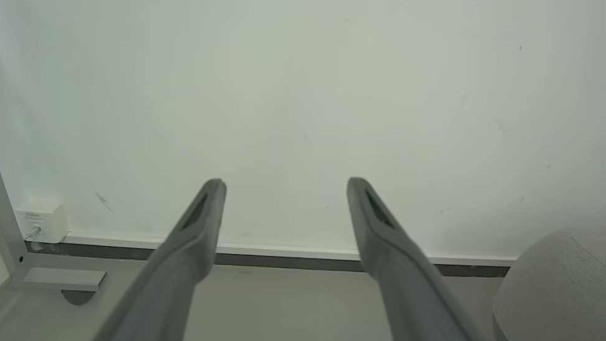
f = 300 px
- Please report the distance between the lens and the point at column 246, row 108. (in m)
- 0.616 meters
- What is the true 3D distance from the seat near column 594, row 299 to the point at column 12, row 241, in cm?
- 99.8 centimeters
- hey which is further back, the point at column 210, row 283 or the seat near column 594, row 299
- the point at column 210, row 283
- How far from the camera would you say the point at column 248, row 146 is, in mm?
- 653 millimeters
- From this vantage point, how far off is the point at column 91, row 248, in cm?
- 72.0 centimeters
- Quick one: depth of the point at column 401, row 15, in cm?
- 56.5 centimeters
